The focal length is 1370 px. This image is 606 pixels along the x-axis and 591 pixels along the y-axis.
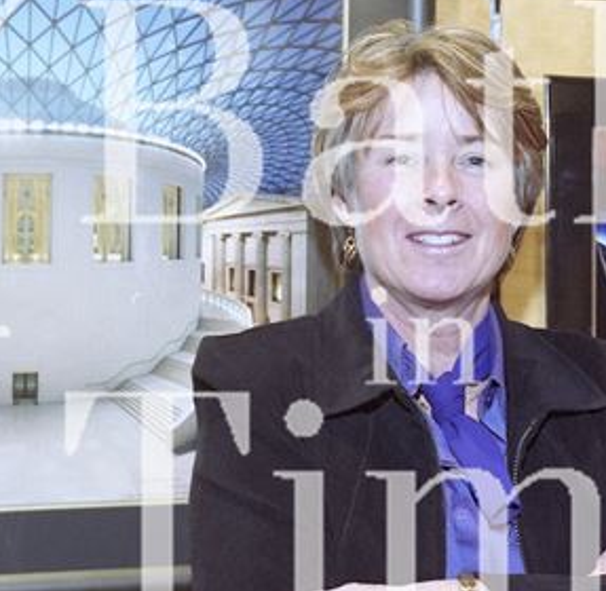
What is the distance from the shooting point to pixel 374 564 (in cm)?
125

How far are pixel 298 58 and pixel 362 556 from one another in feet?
2.01

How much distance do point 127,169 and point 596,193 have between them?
560mm

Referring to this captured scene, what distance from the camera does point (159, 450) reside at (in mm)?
1564

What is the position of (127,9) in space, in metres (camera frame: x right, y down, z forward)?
(-0.19, -0.31, 1.55)

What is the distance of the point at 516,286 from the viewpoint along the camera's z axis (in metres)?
1.65

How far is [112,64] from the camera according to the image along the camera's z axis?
155 cm

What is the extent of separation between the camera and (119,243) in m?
1.57

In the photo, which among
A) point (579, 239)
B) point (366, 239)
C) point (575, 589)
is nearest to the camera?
point (575, 589)

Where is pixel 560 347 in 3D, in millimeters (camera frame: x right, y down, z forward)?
(271, 54, 1421)

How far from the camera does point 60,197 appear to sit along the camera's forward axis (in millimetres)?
1549

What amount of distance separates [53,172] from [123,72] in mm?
134

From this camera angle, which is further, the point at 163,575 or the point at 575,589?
the point at 163,575

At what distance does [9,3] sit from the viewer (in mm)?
1533

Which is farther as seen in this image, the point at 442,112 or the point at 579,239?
the point at 579,239

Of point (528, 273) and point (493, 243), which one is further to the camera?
point (528, 273)

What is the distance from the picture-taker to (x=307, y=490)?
49.5 inches

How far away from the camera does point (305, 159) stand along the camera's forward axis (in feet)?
5.18

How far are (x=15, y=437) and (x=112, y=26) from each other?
467 millimetres

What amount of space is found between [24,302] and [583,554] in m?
0.67

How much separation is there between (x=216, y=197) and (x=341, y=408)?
0.40 m

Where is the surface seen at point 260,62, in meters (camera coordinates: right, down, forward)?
(-0.05, -0.26, 1.58)

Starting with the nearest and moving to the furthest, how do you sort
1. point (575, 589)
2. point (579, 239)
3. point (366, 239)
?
point (575, 589), point (366, 239), point (579, 239)
